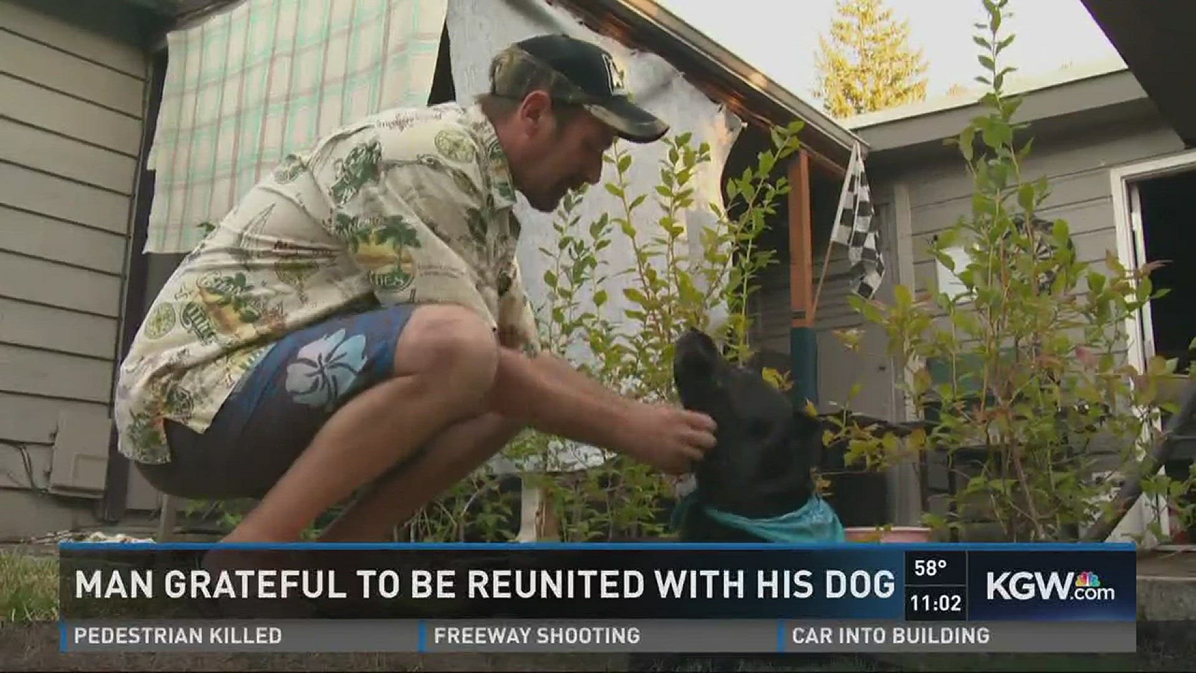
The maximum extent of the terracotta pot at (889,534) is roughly 0.6 ft.
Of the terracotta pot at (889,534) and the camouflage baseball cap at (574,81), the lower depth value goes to the camouflage baseball cap.
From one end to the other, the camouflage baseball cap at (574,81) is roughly 1.0 ft.
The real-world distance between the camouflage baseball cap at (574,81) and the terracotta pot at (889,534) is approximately 3.9 ft.
